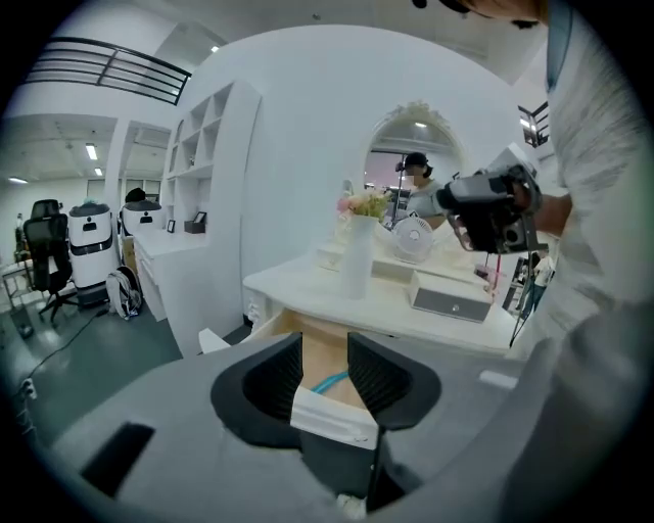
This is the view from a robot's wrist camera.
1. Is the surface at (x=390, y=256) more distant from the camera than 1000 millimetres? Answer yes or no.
No
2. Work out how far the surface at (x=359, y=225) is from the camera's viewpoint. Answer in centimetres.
39.6 centimetres
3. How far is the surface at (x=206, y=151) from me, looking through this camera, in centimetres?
77.4 centimetres
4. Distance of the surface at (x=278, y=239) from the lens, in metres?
0.929 metres
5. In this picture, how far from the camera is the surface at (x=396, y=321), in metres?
0.348 metres
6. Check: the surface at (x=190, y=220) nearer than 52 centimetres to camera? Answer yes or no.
No
